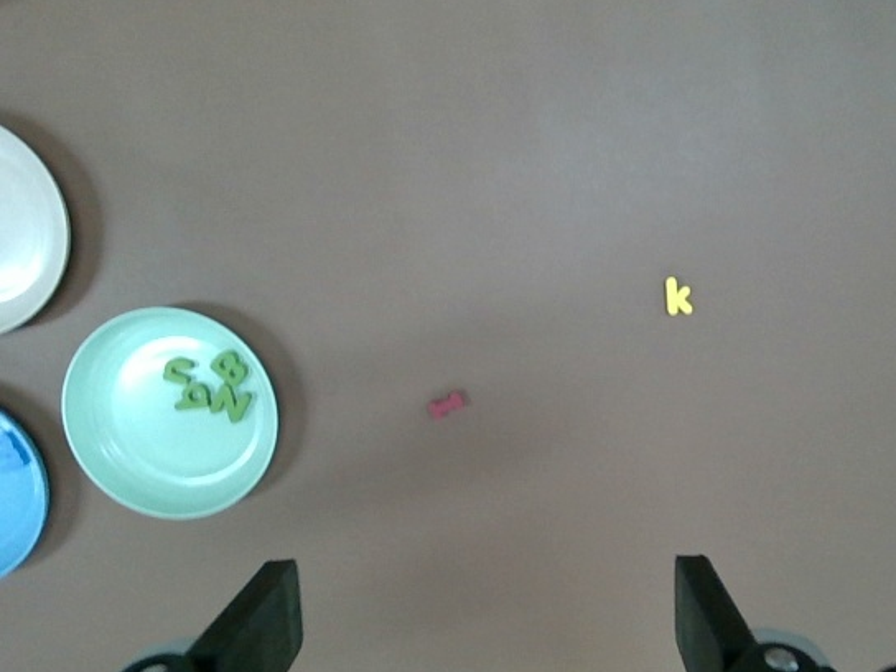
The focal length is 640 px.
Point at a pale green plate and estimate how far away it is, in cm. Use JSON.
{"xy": [170, 463], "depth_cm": 60.9}
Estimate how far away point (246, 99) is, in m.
0.561
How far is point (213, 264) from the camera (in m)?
0.584
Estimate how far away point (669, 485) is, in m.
0.613
